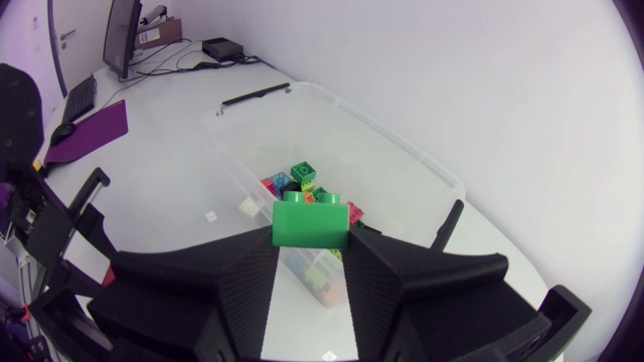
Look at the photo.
camera distance difference the surface at <472, 211> vs the green brick near <310, 224>: 346 mm
the surface at <341, 277> depth estimate: 143 mm
the green brick near <310, 224>–the surface at <485, 71> distance: 478 mm
Distance (the surface at <438, 46>, the surface at <205, 184>): 551 mm
distance from camera to the surface at <205, 184>: 392 mm
the surface at <472, 211> distance from the surface at <486, 30>: 404 mm
more distant: the surface at <259, 186> or the surface at <485, 71>: the surface at <485, 71>
